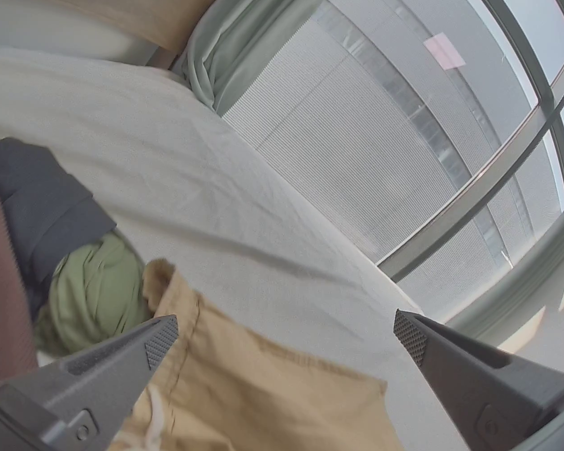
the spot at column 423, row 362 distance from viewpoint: 0.07 meters
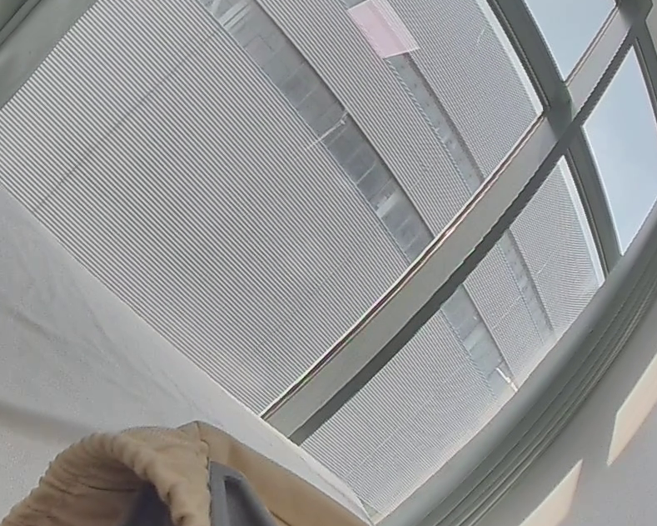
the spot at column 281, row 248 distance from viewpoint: 1.32 meters
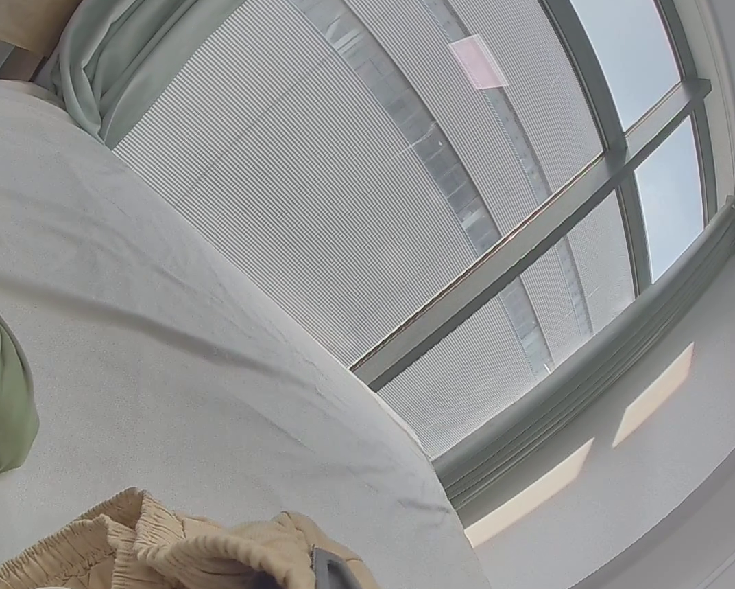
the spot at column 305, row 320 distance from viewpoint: 1.42 meters
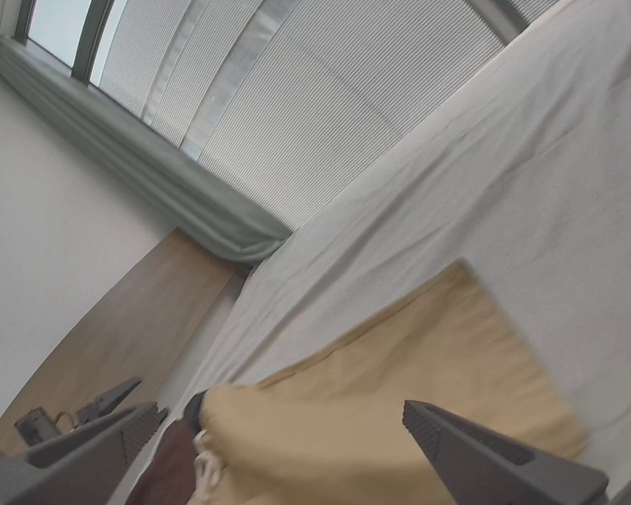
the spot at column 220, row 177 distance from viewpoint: 1.30 meters
